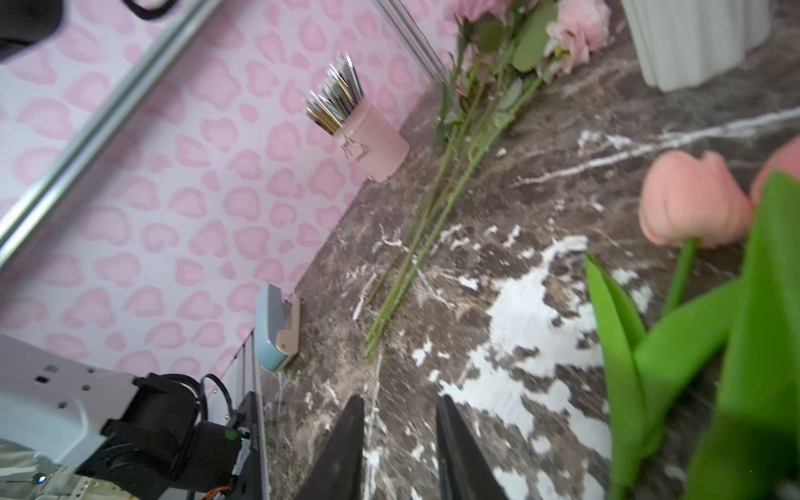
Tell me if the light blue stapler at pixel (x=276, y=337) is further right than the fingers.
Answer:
Nope
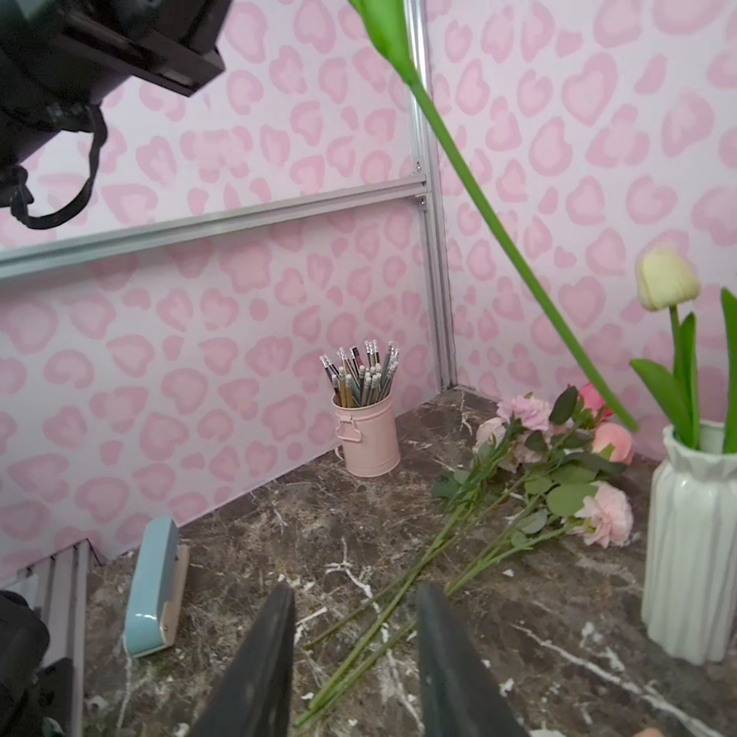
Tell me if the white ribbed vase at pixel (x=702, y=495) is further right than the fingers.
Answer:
Yep
